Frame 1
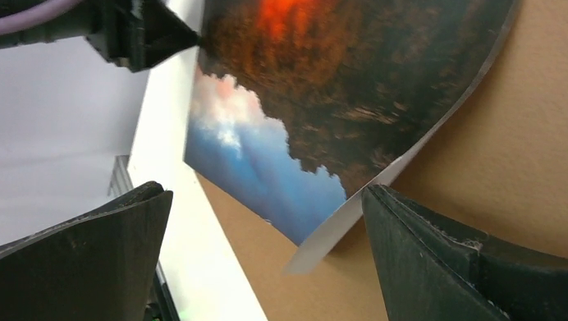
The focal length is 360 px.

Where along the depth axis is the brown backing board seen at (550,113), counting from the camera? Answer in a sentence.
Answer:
The range from the camera to the brown backing board seen at (550,113) is 5.3 inches.
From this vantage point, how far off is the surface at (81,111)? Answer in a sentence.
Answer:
From the look of it, the surface at (81,111) is 20.1 inches from the camera.
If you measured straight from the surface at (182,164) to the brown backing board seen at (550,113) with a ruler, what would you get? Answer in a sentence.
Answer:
The distance from the surface at (182,164) to the brown backing board seen at (550,113) is 13.4 inches.
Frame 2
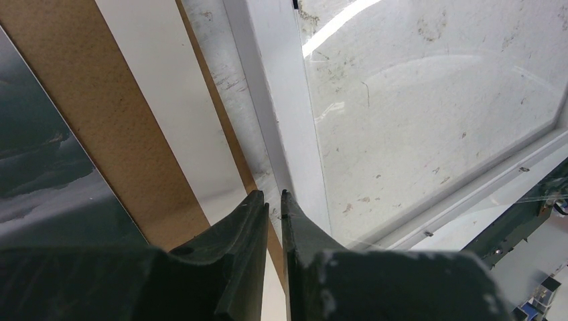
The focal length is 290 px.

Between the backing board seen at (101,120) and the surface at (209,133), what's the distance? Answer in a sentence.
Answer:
As the crow flies, the backing board seen at (101,120) to the surface at (209,133) is 1.7 inches.
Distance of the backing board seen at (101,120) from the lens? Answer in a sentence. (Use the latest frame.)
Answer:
The distance from the camera to the backing board seen at (101,120) is 4.5 inches.
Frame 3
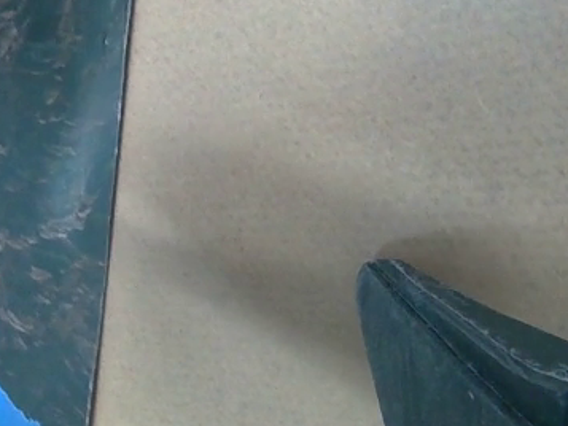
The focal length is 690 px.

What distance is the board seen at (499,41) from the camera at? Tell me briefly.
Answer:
The board seen at (499,41) sits 5.4 inches from the camera.
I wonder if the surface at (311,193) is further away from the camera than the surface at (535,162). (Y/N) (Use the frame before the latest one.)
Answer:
N.
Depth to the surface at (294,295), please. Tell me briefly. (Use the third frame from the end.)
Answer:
The surface at (294,295) is at a depth of 9.8 inches.
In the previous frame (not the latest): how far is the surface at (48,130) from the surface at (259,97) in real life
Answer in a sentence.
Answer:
The distance of the surface at (259,97) from the surface at (48,130) is about 3.2 inches.
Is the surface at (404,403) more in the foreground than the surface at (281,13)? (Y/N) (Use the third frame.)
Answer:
Y.
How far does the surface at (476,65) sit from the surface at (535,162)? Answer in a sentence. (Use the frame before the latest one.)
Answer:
The surface at (535,162) and the surface at (476,65) are 6.8 inches apart.
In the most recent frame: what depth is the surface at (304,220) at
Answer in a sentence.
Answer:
Looking through the camera, the surface at (304,220) is about 6.4 inches away.
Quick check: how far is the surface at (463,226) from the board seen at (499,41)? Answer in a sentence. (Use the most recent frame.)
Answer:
The distance separating the surface at (463,226) and the board seen at (499,41) is roughly 1.5 inches.
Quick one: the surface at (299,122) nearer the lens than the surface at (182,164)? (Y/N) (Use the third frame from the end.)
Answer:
Y.
